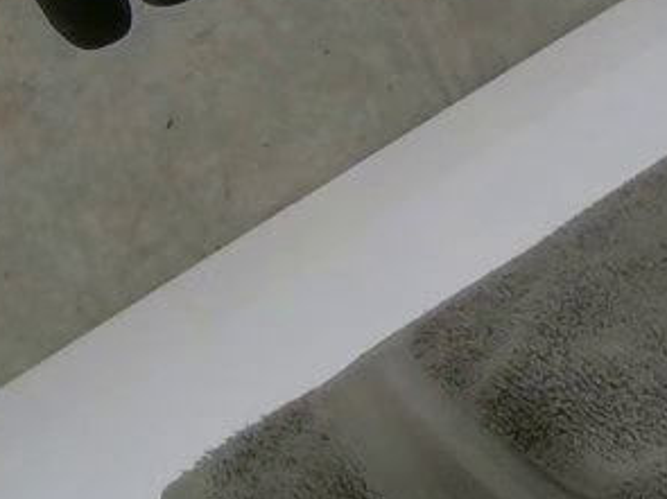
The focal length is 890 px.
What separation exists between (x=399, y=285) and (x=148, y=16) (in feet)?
1.063

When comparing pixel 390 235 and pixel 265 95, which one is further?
pixel 265 95

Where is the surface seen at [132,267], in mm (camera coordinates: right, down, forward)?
(-148, 14, 685)

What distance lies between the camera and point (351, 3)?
68.8 centimetres

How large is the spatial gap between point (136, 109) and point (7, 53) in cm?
9.1

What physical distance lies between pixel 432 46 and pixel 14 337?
1.268ft

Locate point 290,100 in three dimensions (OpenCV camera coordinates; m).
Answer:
(-0.031, -0.114, 0.691)

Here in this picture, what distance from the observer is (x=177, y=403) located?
0.459 metres

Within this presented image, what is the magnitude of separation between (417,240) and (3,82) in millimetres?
331

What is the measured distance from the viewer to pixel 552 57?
68.9 centimetres

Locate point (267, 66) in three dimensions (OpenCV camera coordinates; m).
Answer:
(-0.048, -0.138, 0.681)

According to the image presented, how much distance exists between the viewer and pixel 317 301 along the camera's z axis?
482mm

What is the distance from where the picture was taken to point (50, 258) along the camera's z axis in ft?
2.200

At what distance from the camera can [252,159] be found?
0.692 m

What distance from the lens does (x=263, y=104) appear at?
68.7 centimetres

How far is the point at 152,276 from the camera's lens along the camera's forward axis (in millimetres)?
689

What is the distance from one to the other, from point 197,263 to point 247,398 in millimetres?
286

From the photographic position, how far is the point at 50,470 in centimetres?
46.9
